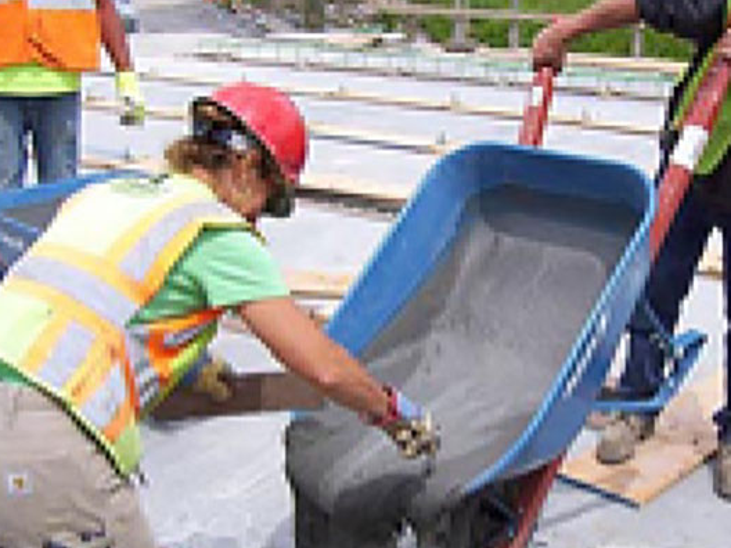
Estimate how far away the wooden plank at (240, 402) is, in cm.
261.5
